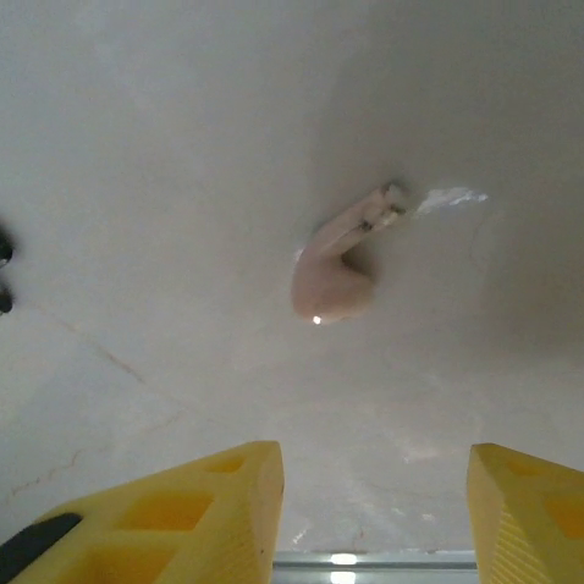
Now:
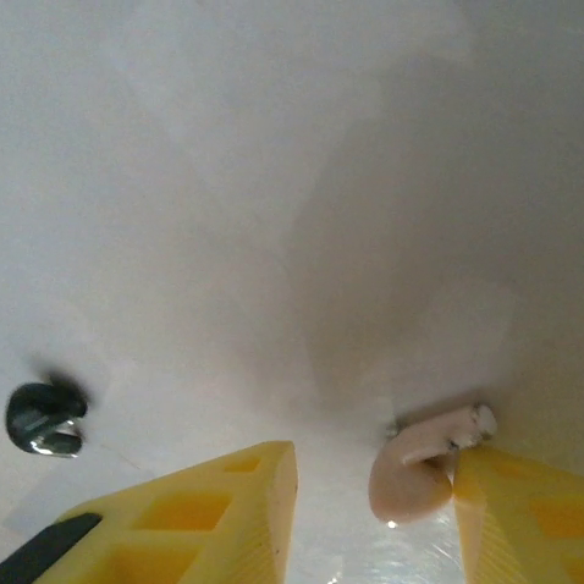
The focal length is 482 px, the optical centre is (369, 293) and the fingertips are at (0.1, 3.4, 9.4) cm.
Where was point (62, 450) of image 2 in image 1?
out of view
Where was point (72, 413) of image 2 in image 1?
out of view
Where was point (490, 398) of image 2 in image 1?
[399, 178]
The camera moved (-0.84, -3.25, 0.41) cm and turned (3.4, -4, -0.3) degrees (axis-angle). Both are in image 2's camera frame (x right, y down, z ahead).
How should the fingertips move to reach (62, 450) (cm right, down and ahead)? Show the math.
Same point in image 1: out of view, so can't triangulate
Depth ≈ 12.8 cm
Right of the camera = (x − centre x) × depth ÷ focal length = (62 − 369) × 12.8 ÷ 482 = -8.2 cm
Down from the camera = (y − centre y) × depth ÷ focal length = (450 − 293) × 12.8 ÷ 482 = 4.2 cm
Offset = (right, down, depth) − fingertips = (-8.2, 4.2, 12.8) − (0.1, 3.4, 9.4) = (-8.3, 0.8, 3.4) cm
Between the fingers? no
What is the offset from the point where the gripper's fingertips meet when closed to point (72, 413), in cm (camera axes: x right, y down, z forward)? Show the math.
Same point in image 1: out of view, so can't triangulate
Depth ≈ 11.5 cm
Right of the camera = (x − centre x) × depth ÷ focal length = (72 − 369) × 11.5 ÷ 482 = -7.1 cm
Down from the camera = (y − centre y) × depth ÷ focal length = (413 − 293) × 11.5 ÷ 482 = 2.9 cm
Offset = (right, down, depth) − fingertips = (-7.1, 2.9, 11.5) − (0.1, 3.4, 9.4) = (-7.2, -0.5, 2.1) cm
Between the fingers? no
